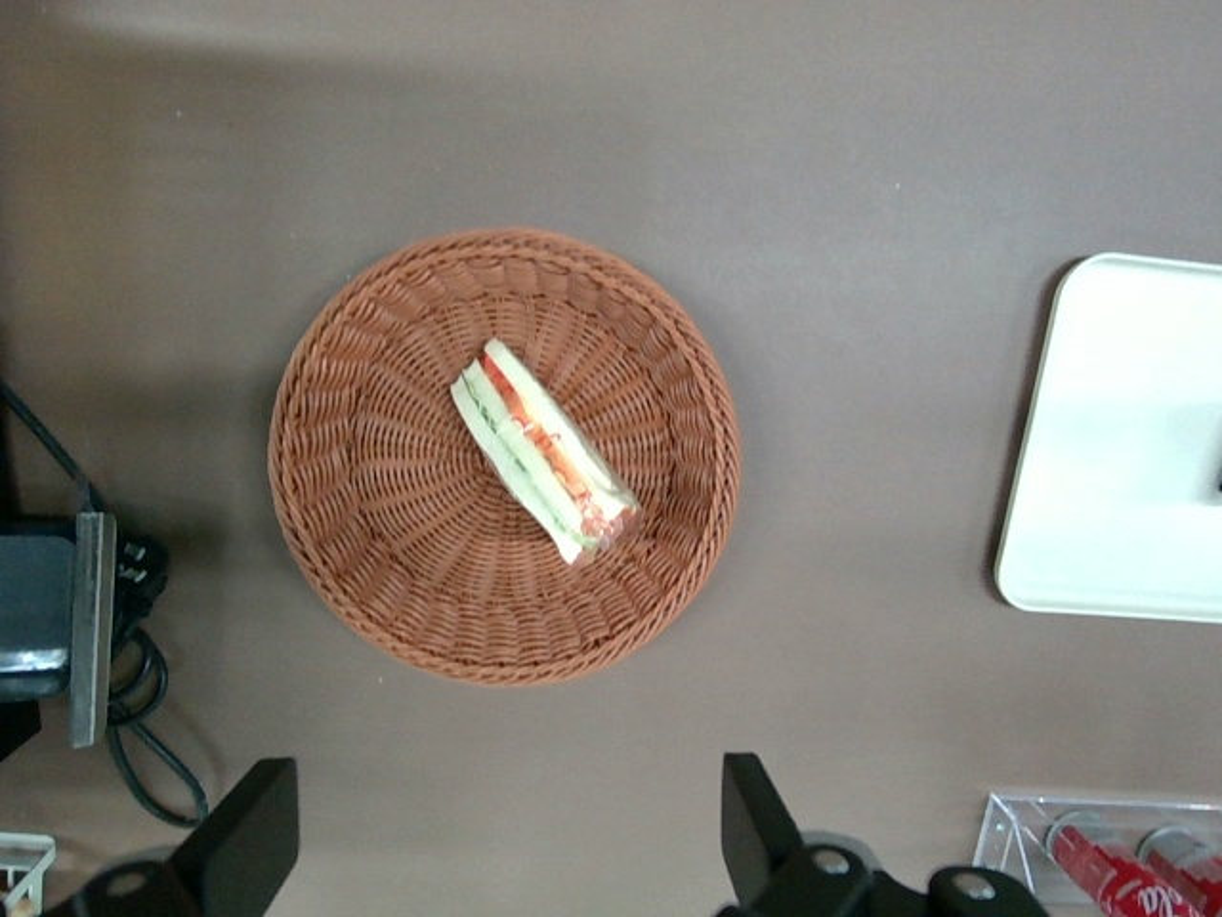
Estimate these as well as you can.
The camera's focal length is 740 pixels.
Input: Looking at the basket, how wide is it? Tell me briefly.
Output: About 29.0cm across.
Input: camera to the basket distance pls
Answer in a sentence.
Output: I'd say 50.3cm.
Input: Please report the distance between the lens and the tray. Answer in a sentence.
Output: The depth is 55.1cm.
